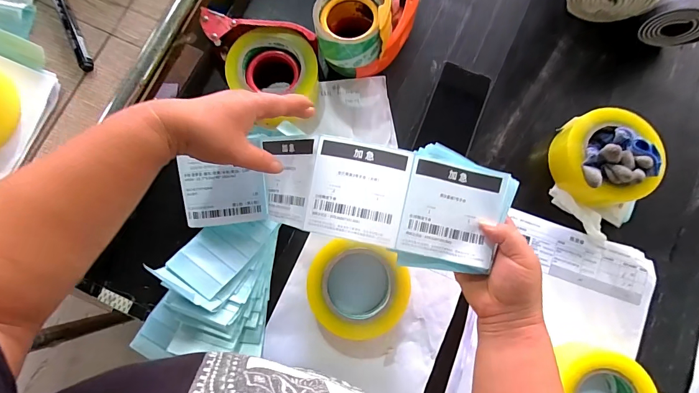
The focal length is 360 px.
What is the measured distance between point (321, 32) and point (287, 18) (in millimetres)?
162

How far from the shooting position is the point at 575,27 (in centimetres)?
54.5

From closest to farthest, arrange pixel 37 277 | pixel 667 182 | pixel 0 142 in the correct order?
pixel 37 277 < pixel 0 142 < pixel 667 182

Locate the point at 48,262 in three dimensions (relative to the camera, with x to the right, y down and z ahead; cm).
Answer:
(-21.8, 4.8, 25.8)

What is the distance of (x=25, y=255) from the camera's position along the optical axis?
23.9cm

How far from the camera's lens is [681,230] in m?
0.49

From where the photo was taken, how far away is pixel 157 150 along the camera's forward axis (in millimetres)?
298

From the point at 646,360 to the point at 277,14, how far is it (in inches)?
27.56

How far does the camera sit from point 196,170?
1.407 ft

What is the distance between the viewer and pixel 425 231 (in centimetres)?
36.8

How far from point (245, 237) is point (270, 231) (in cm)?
3.2

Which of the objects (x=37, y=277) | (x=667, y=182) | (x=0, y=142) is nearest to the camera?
(x=37, y=277)

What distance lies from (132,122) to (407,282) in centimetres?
31.7

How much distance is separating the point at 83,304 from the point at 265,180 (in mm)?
386

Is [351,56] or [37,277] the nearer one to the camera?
[37,277]

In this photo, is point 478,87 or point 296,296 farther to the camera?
point 478,87

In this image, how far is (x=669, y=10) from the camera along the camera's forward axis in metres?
0.49

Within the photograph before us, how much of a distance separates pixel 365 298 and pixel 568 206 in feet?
0.98

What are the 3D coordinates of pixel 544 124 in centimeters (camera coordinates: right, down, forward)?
(28.1, -10.4, 51.6)

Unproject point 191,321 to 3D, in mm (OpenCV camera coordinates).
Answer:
(-185, 146, 419)

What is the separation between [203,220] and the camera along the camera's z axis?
43.2 cm

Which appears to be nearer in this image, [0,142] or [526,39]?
[0,142]

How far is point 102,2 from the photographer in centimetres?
47.7
